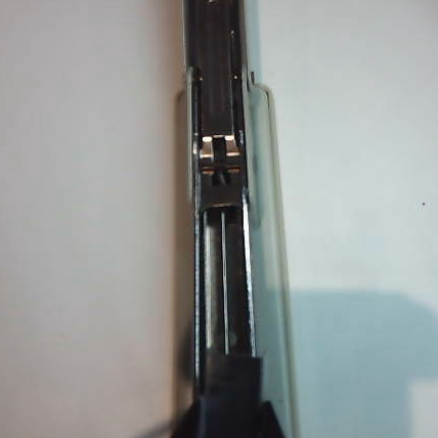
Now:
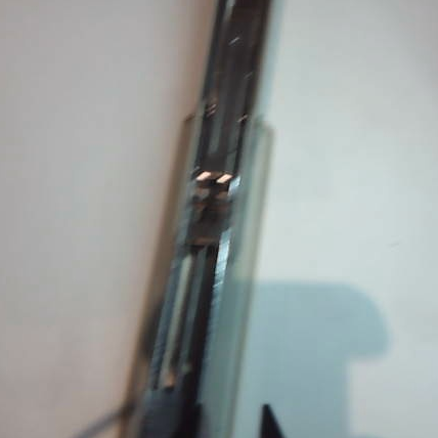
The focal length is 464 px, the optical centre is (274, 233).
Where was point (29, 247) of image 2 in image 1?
[37, 233]
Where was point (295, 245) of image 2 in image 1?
[315, 211]
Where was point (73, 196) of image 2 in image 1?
[79, 179]
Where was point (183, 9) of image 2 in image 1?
out of view
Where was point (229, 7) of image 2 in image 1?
out of view
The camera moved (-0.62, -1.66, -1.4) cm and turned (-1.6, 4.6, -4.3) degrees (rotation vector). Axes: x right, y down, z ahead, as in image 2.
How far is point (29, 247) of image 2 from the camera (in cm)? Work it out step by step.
Same point in image 1: (37, 233)
Lens distortion: small
Without the rotation = (37, 233) rotated by (1.6, -4.6, 4.3) degrees = (-11, 200)
Parallax in y = 200 - 247 = -47 px
Pixels from centre = 200 - 233 = -33 px
Depth = (focal length * move down - pixels from centre * move ahead) / parallax = (464 * (-1.66) - (-33) * (-1.4)) / (-47) = (-770.24 - 46.2) / (-47) = -816.44 / (-47) = 17.4 cm
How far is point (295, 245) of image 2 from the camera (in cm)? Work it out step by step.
Same point in image 1: (315, 211)
Lens distortion: small
Without the rotation = (315, 211) rotated by (1.6, -4.6, 4.3) degrees = (280, 200)
Parallax in y = 200 - 245 = -45 px
Pixels from centre = 200 - 233 = -33 px
Depth = (focal length * move down - pixels from centre * move ahead) / parallax = (464 * (-1.66) - (-33) * (-1.4)) / (-45) = (-770.24 - 46.2) / (-45) = -816.44 / (-45) = 18.1 cm
